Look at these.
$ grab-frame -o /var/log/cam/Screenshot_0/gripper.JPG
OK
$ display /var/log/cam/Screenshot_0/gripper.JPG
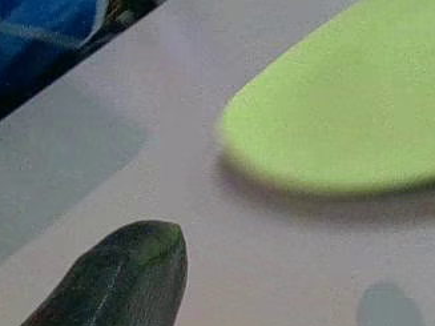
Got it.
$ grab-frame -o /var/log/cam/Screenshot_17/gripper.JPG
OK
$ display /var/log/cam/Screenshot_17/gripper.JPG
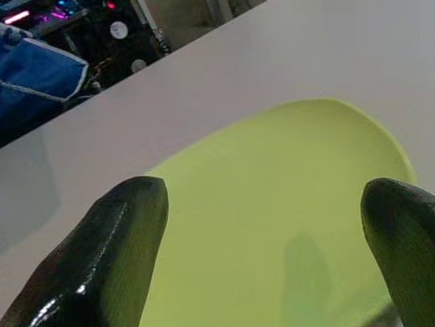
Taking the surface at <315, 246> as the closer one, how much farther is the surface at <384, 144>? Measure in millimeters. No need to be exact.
36
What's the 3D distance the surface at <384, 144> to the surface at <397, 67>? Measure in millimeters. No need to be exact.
123
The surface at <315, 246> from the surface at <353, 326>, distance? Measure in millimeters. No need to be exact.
50
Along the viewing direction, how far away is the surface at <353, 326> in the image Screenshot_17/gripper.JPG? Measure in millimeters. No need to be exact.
135
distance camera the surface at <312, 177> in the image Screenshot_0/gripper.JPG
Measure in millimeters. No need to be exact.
267
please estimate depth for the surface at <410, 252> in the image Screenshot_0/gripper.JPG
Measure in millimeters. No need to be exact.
208
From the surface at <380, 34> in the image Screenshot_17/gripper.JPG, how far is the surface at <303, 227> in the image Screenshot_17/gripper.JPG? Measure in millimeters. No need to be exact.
278
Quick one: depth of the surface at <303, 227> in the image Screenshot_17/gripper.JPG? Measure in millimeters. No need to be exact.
196
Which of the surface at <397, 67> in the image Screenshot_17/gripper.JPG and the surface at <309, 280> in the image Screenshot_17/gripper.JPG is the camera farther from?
surface at <397, 67> in the image Screenshot_17/gripper.JPG
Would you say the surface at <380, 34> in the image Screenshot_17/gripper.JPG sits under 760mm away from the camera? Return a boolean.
True
